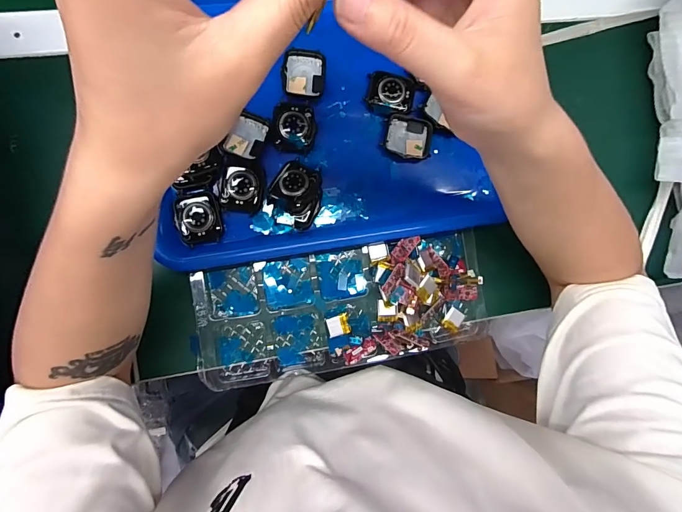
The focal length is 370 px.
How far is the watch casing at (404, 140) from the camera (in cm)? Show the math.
Endpoints: (383, 137), (431, 137)
Actual size ≈ 4.4 cm
Apparent size = 431 − 383 = 48 px
Depth = focal length × actual size ÷ apparent size = 370 × 4.4 ÷ 48 = 33.9 cm
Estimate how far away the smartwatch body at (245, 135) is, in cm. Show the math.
Endpoints: (253, 115), (238, 156)
Actual size ≈ 3.9 cm
Apparent size = √((253 − 238)² + (156 − 115)²) = 44 px
Depth = focal length × actual size ÷ apparent size = 370 × 3.9 ÷ 44 = 32.8 cm
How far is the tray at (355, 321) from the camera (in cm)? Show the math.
Endpoints: (196, 334), (482, 287)
Actual size ≈ 26.3 cm
Apparent size = √((482 − 196)² + (334 − 287)²) = 290 px
Depth = focal length × actual size ÷ apparent size = 370 × 26.3 ÷ 290 = 33.6 cm
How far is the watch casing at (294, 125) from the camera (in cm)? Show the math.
Endpoints: (294, 103), (294, 153)
Actual size ≈ 4.4 cm
Apparent size = 153 − 103 = 50 px
Depth = focal length × actual size ÷ apparent size = 370 × 4.4 ÷ 50 = 32.6 cm
